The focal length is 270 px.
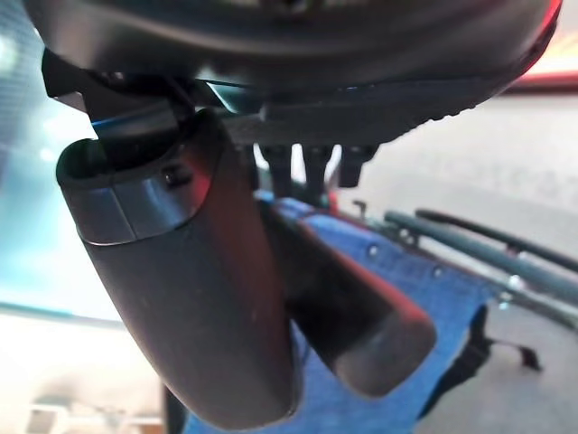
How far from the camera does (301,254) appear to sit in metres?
0.106

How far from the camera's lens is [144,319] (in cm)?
6.5

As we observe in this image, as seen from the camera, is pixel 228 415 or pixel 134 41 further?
pixel 228 415

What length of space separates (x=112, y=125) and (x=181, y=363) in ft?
0.193

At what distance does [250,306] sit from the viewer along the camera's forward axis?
0.069 meters

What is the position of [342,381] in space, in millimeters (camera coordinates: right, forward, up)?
(16, 82, -47)

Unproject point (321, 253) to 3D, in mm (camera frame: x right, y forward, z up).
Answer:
(12, 103, -10)

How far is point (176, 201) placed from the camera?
0.054 metres

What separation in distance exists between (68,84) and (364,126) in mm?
63

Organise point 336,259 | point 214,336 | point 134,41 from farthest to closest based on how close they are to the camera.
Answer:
point 336,259, point 214,336, point 134,41

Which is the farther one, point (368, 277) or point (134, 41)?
point (368, 277)

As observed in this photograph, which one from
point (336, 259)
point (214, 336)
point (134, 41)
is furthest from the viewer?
point (336, 259)

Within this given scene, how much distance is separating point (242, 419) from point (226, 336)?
32mm

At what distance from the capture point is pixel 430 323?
0.287 feet

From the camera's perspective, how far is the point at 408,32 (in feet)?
0.141

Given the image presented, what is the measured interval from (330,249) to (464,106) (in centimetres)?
6.1

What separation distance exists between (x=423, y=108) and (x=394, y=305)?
54 millimetres

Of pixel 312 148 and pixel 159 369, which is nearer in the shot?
pixel 159 369

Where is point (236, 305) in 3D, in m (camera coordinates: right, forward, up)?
(-0.013, 0.066, -0.019)

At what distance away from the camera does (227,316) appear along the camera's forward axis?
0.067m

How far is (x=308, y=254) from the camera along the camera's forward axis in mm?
105

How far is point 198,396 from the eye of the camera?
3.06 inches

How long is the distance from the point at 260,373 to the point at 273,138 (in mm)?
67
